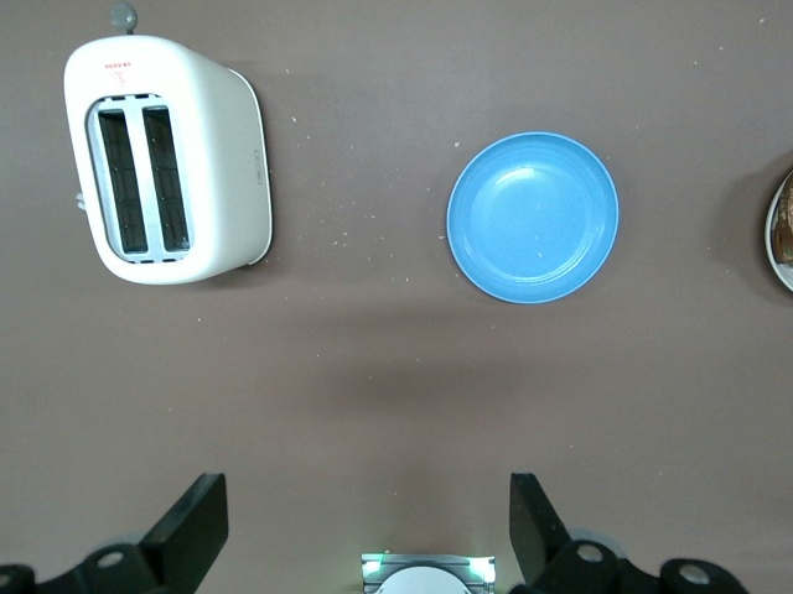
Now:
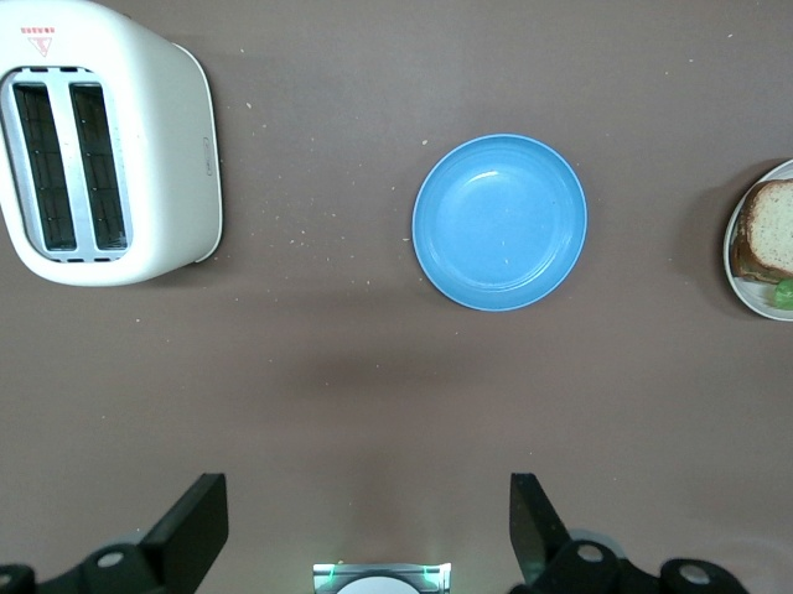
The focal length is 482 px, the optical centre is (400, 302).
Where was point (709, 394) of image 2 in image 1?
[758, 385]
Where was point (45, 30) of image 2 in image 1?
[123, 64]
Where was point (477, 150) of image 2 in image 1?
[507, 149]
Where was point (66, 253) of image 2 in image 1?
[139, 255]
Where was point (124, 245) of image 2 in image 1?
[187, 247]
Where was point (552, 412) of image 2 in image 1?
[592, 404]
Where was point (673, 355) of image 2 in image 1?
[716, 345]
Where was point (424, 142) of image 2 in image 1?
[456, 145]
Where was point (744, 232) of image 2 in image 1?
[784, 216]
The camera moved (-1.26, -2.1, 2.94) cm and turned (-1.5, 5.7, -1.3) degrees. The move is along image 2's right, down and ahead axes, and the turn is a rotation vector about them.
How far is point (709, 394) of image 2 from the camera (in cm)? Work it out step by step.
In image 1: (758, 385)
Lens distortion: small
With the camera's turn undone = (758, 385) rotated by (1.5, -5.7, 1.3) degrees = (686, 374)
Shift in x = 686 − 709 = -23 px
Pixels from centre = 686 − 400 = 286 px
Depth = (focal length × move right − pixels from centre × move ahead) / shift = (482 × (-1.26) − 286 × 2.94) / (-23) = (-607.32 − 840.84) / (-23) = -1448.16 / (-23) = 63.0 cm
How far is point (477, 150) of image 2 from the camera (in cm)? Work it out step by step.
In image 1: (507, 149)
Lens distortion: small
With the camera's turn undone = (507, 149) rotated by (1.5, -5.7, 1.3) degrees = (462, 140)
Shift in x = 462 − 477 = -15 px
Pixels from centre = 462 − 400 = 62 px
Depth = (focal length × move right − pixels from centre × move ahead) / shift = (482 × (-1.26) − 62 × 2.94) / (-15) = (-607.32 − 182.28) / (-15) = -789.6 / (-15) = 52.6 cm
